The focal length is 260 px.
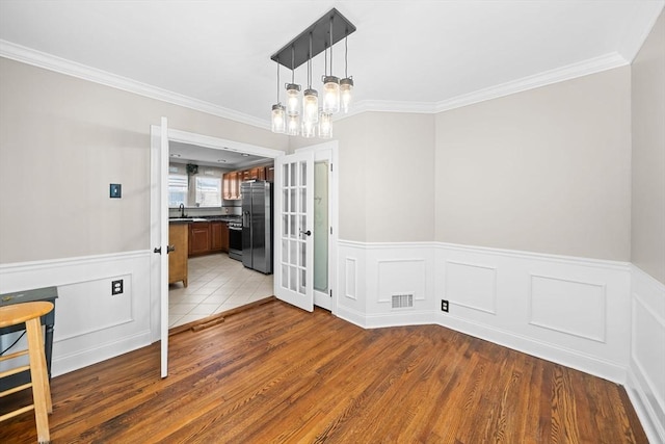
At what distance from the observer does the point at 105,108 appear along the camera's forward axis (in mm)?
2236

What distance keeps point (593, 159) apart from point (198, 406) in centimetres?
343

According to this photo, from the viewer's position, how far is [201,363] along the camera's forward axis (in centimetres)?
217

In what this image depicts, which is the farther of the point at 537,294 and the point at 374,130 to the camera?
the point at 374,130

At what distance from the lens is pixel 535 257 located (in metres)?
2.31

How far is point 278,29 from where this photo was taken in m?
1.68

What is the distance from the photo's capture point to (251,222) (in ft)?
17.0

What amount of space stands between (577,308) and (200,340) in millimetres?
3379

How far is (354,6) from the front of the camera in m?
1.47

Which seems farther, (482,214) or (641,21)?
(482,214)

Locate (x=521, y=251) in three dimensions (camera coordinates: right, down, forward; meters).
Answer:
(1.74, 0.27, 2.38)

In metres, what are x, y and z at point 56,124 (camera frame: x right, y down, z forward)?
(-2.16, -0.76, 2.02)

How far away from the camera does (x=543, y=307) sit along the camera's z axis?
2.27 meters

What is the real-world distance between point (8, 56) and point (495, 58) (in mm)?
3577

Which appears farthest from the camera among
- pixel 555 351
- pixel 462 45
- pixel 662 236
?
pixel 555 351

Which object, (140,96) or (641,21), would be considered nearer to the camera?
(641,21)

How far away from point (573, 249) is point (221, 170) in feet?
25.0

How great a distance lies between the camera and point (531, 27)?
166cm

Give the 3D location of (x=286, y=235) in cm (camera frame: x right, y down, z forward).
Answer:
(-65, 19, 362)

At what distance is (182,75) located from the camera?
2.25 m

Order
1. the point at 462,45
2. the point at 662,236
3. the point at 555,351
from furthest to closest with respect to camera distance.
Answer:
1. the point at 555,351
2. the point at 462,45
3. the point at 662,236

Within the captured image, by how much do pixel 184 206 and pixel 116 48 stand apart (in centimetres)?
553

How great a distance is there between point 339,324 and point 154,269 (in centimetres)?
198
